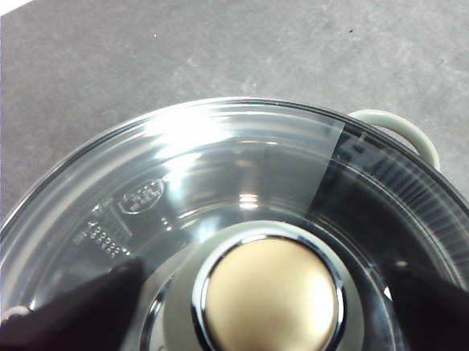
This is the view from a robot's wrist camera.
The knob near column 269, row 306 sits 2.3 cm from the gripper's fingertips.
